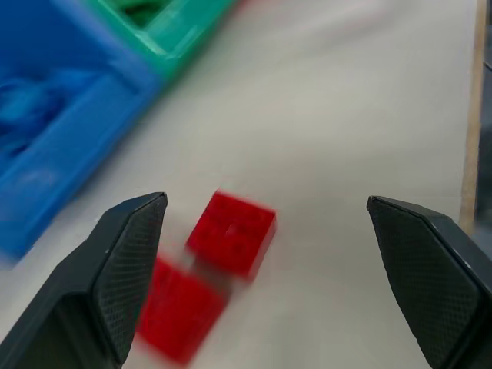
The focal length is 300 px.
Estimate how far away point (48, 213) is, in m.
0.172
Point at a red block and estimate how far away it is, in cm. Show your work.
Location: (231, 236)
Edge pixels: (199, 219), (267, 249)
Span in pixels = sqrt((267 - 199)^2 + (249 - 219)^2) = 74 px
Physical span ≈ 3.7 cm
Depth = focal length * physical span / span in pixels = 300 * 3.7 / 74 = 15.0 cm
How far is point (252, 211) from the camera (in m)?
0.150
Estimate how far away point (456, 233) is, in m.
0.069
